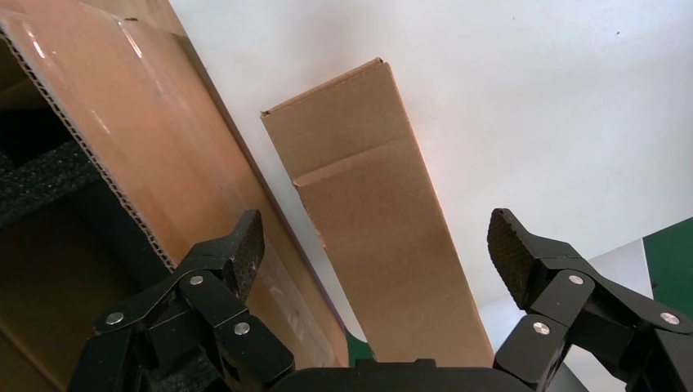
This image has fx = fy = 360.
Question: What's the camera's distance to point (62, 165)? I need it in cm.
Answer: approx. 30.8cm

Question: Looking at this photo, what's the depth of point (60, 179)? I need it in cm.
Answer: approx. 31.2cm

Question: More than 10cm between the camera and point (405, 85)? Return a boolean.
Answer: true

